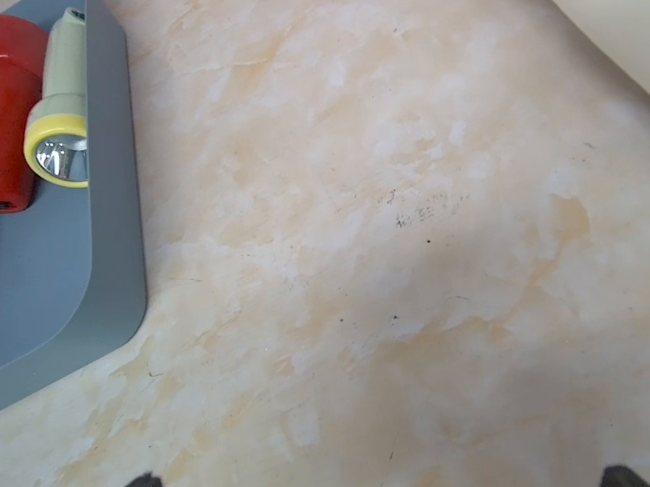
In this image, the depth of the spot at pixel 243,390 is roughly 212 mm.
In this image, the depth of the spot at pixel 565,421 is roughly 150 mm.
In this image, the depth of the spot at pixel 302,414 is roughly 196 mm.
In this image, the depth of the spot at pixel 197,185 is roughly 274 mm.
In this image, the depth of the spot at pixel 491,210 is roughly 191 mm.
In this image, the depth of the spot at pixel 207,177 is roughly 274 mm.
